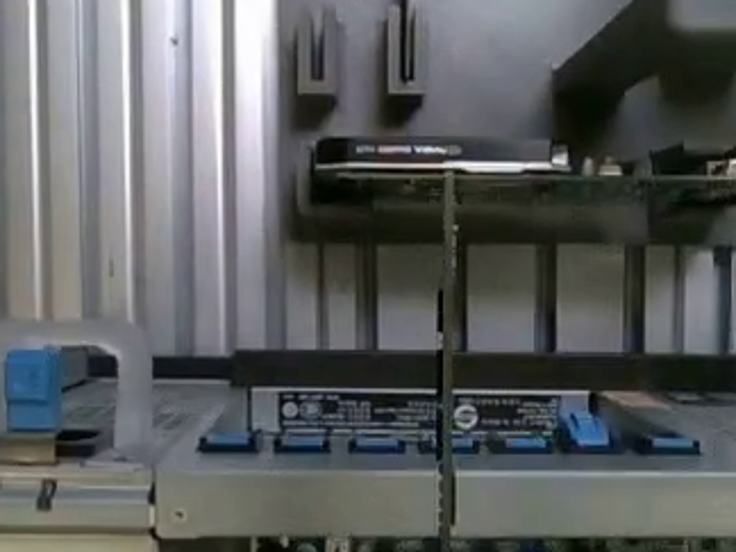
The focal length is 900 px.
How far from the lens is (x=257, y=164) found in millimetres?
390

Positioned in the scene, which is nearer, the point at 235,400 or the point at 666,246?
the point at 235,400

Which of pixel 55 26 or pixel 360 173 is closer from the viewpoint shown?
pixel 360 173

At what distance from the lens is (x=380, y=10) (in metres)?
0.386

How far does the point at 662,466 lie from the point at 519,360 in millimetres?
151

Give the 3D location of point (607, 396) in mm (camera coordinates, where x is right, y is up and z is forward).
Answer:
(98, -50, 364)

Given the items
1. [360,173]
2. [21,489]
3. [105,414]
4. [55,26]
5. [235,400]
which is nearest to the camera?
[21,489]

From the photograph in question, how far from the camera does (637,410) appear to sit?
0.330m

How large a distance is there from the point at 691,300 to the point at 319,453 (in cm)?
22.4

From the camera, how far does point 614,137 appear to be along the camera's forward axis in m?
0.388

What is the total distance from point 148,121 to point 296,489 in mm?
221

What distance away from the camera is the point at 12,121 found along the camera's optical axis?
1.271 ft

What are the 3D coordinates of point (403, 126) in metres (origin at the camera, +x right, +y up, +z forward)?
(0.015, 0.063, 0.385)

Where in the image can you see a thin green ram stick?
(448, 360)

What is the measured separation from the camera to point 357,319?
0.392 m

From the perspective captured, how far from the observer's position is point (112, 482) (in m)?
0.222

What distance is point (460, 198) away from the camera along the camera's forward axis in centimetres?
36.5

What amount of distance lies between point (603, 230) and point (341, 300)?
11.7cm
